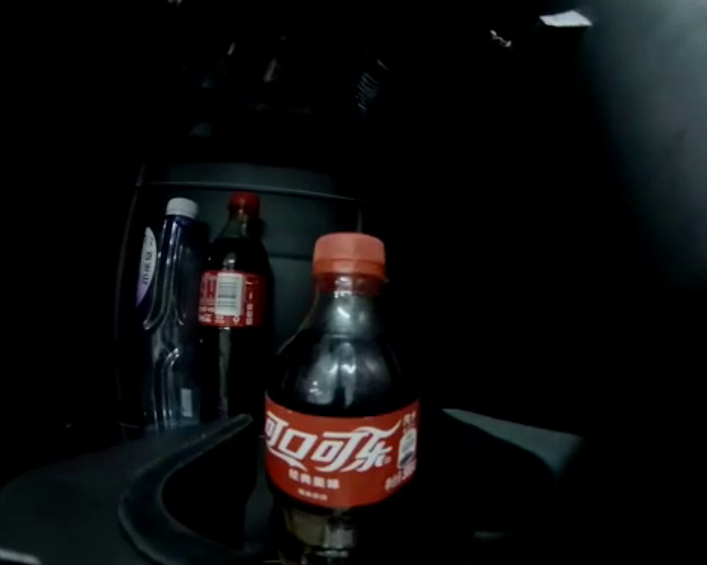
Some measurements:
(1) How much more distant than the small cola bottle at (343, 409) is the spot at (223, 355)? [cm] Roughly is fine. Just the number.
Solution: 11
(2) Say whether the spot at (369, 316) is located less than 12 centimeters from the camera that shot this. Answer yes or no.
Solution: Yes.
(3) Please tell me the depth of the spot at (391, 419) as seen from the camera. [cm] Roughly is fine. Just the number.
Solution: 6
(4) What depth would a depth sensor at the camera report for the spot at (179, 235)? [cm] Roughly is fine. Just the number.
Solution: 17
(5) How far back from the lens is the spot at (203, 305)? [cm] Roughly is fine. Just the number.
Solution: 17
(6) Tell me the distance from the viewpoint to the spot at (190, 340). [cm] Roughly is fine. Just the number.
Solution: 16
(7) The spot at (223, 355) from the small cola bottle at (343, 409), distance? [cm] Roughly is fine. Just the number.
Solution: 15
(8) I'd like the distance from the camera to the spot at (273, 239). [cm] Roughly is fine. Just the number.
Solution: 25
